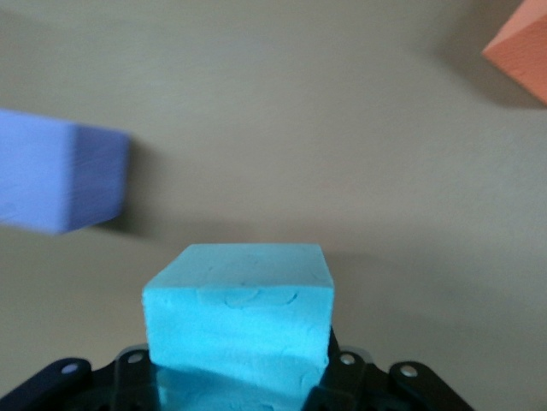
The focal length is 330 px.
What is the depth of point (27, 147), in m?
0.168
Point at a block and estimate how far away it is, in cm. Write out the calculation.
Location: (61, 166)
Endpoints: (53, 233), (65, 120)
Apparent size = √((65 - 53)² + (233 - 120)²) = 114 px
Actual size ≈ 6.0 cm
Depth = focal length × actual size / apparent size = 330 × 6.0 / 114 = 17.4 cm
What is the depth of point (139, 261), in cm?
24.0
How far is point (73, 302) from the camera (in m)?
0.247
